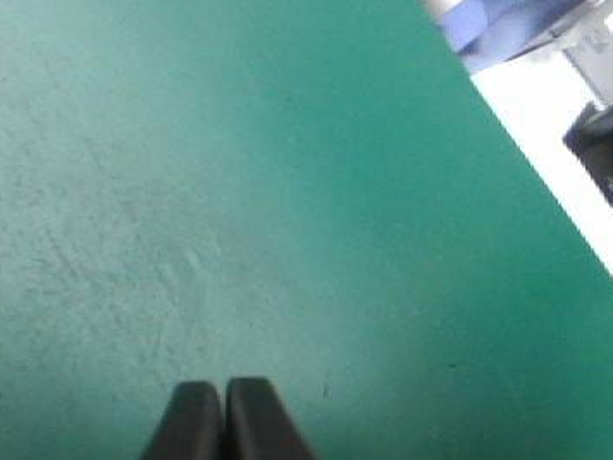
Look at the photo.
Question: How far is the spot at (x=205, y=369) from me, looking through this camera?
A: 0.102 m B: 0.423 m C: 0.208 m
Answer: B

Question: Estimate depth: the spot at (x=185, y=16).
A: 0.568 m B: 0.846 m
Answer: A

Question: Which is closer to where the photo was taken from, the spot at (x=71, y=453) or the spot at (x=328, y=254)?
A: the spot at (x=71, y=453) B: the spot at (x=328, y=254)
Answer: A

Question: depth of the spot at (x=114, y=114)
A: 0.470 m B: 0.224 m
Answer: A

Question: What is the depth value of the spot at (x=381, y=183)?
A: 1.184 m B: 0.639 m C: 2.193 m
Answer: B

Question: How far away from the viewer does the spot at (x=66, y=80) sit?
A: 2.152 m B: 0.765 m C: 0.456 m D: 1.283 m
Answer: C

